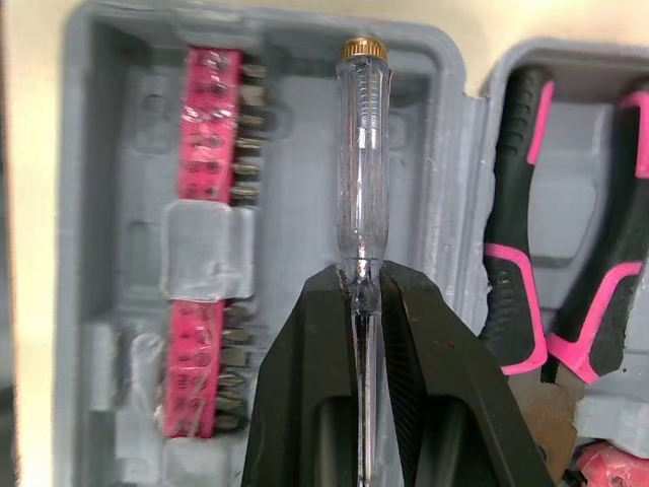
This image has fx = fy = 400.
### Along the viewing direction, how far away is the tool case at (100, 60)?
11.8 centimetres

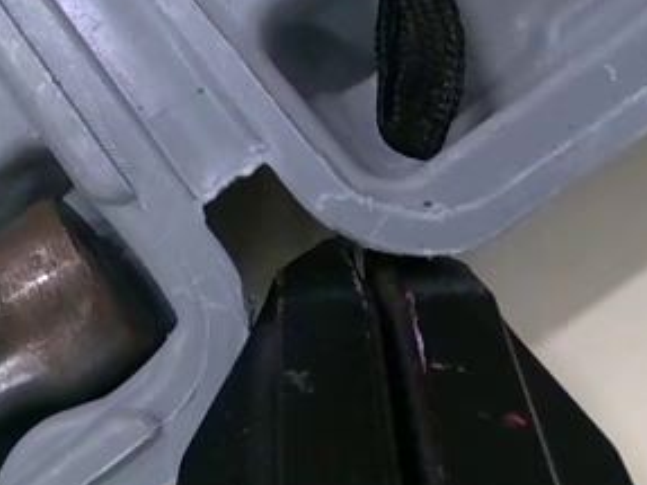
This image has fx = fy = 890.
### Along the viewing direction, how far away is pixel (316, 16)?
9.3 centimetres

